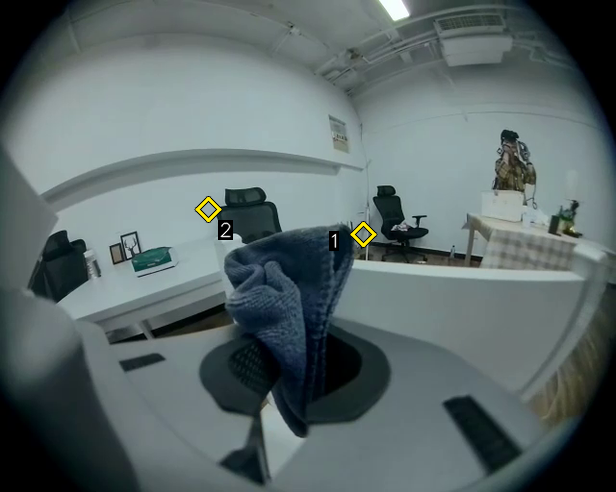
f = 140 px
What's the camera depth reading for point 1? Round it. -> 251cm
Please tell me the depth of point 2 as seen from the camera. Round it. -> 111cm
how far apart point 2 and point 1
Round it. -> 237cm
